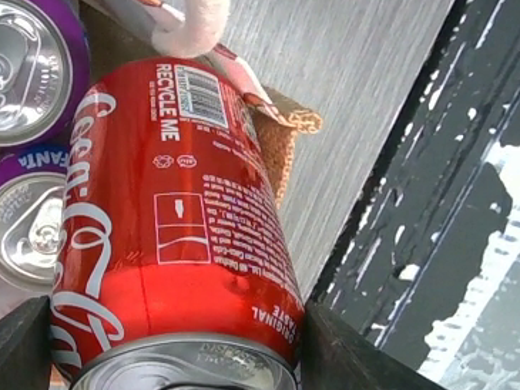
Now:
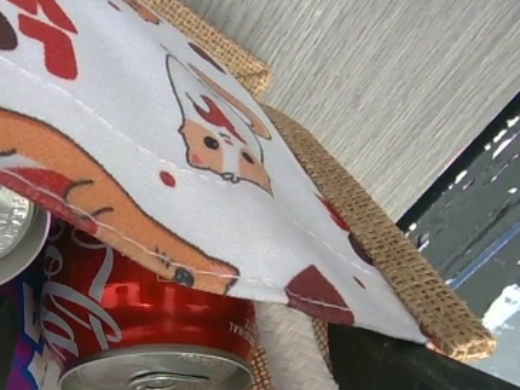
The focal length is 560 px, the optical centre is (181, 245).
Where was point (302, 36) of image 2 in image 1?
[247, 26]
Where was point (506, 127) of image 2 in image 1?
[431, 80]
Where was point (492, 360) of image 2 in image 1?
[510, 322]
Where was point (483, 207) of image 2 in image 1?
[439, 156]
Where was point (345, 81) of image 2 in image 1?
[288, 57]
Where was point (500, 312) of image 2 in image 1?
[497, 265]
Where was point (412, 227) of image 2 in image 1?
[382, 181]
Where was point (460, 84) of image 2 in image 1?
[380, 49]
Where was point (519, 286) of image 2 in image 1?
[502, 234]
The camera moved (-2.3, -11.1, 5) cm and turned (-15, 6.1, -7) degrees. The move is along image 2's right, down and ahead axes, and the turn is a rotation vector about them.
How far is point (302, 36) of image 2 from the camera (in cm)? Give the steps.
In image 1: (247, 26)
Lens distortion: small
Without the rotation = (247, 26) rotated by (15, -6.1, 7) degrees = (232, -155)
Shift in y = -155 − 36 = -191 px
Pixels from centre = -155 − 245 = -400 px
Depth = (focal length × move down − pixels from centre × move ahead) / shift = (560 × (-11.1) − (-400) × 5) / (-191) = (-6216 − (-2000)) / (-191) = -4216 / (-191) = 22.1 cm
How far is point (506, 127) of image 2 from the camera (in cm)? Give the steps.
In image 1: (431, 80)
Lens distortion: small
Without the rotation = (431, 80) rotated by (15, -6.1, 7) degrees = (414, -52)
Shift in y = -52 − 127 = -179 px
Pixels from centre = -52 − 245 = -297 px
Depth = (focal length × move down − pixels from centre × move ahead) / shift = (560 × (-11.1) − (-297) × 5) / (-179) = (-6216 − (-1485)) / (-179) = -4731 / (-179) = 26.4 cm
